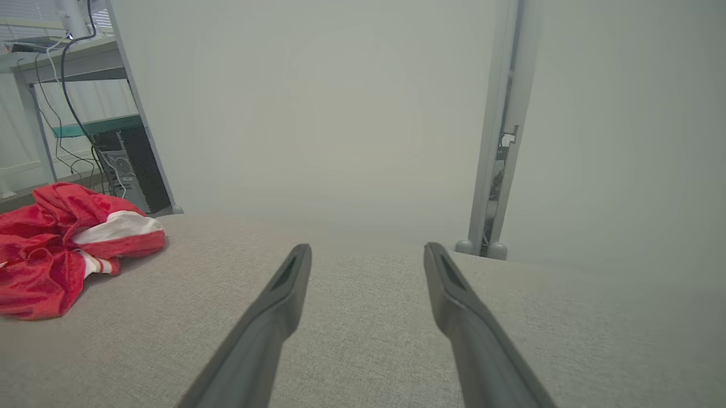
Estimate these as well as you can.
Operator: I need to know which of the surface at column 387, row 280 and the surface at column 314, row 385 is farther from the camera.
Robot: surface at column 387, row 280
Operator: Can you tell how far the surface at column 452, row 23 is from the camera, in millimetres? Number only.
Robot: 505
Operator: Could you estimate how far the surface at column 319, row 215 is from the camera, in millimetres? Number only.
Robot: 787
